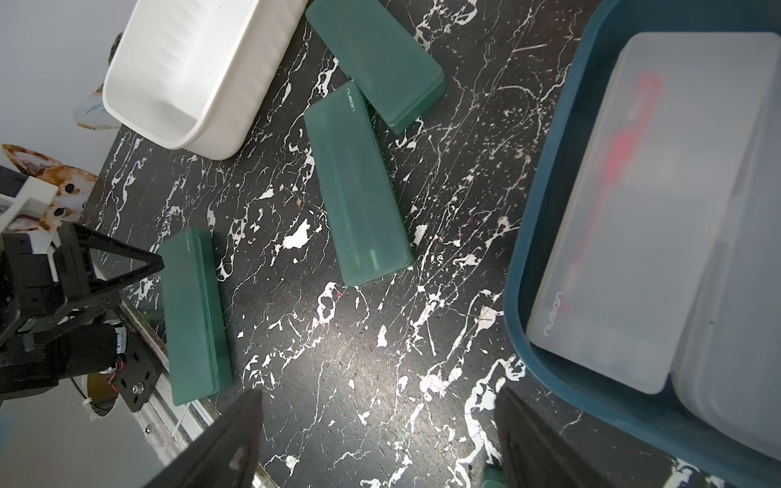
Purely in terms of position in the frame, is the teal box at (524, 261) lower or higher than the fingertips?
higher
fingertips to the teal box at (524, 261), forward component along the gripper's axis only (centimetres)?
8.5 cm
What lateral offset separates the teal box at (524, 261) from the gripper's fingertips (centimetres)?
right: 8.8 cm
